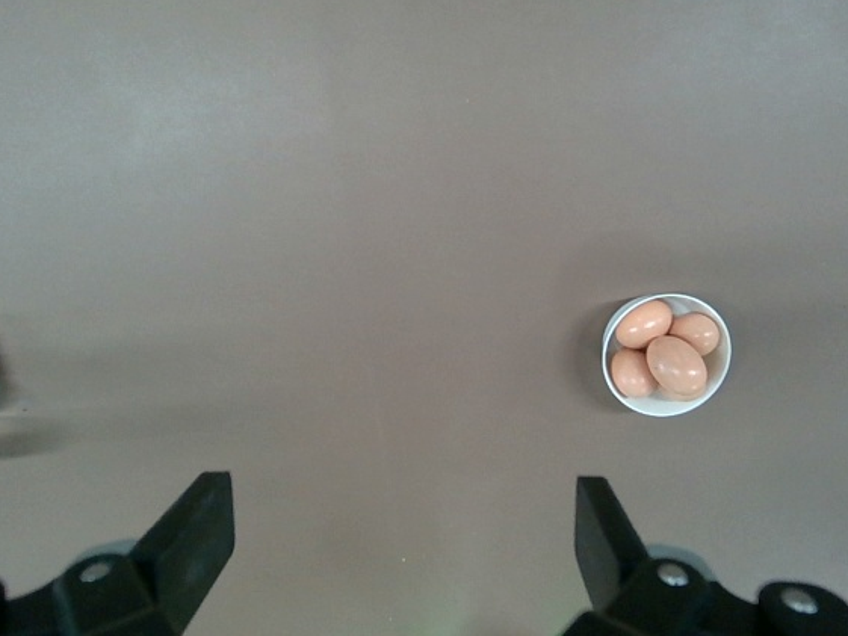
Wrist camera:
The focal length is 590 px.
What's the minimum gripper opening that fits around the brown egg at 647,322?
Close to 0.033 m.
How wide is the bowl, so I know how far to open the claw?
0.116 m
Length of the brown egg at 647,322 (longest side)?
It measures roughly 0.057 m.
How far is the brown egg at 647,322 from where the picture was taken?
Looks like 0.535 m.
